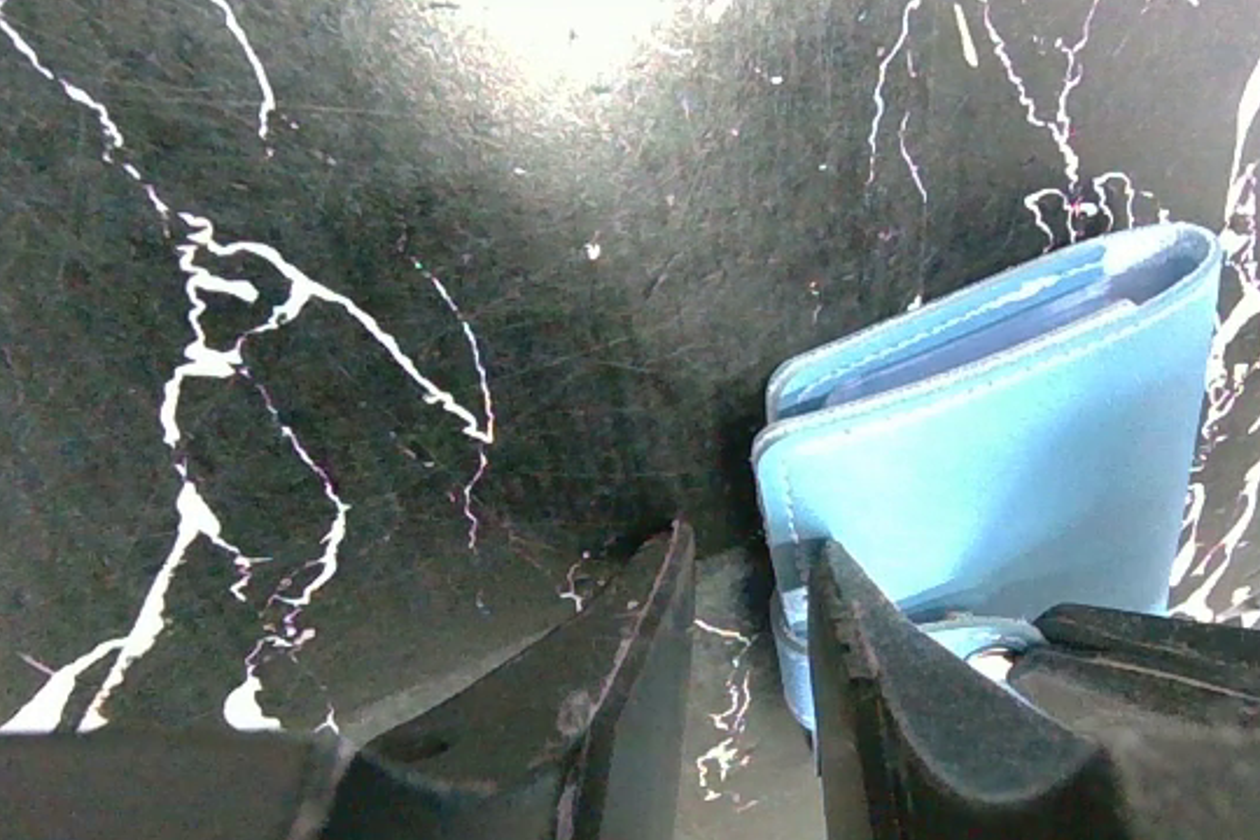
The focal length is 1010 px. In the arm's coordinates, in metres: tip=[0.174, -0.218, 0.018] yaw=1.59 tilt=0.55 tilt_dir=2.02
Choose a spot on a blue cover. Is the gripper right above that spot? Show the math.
Blue cover: pixel (978, 435)
Spot straight below the gripper: (728, 528)
Offset right in the picture ≈ 0.031 m
Offset up in the picture ≈ 0.018 m
Picture right, in the arm's axes = (cos(yaw), sin(yaw)) = (cos(1.59), sin(1.59)) = (-0.019, 1.000)
Picture up, in the arm's axes = (-sin(yaw), cos(yaw)) = (-1.000, -0.019)
Move = offset right * picture right + offset up * picture up = 0.031 * (-0.019, 1.000) + 0.018 * (-1.000, -0.019) = (-0.019, 0.031) m
Goal = tip + move = (0.174, -0.218) + (-0.019, 0.031) = (0.155, -0.187) m
Length of the move = sqrt((-0.019)^2 + 0.031^2) = 0.036 m
Lined up (within 0.02 m)? 0.036 >= 0.02, so no
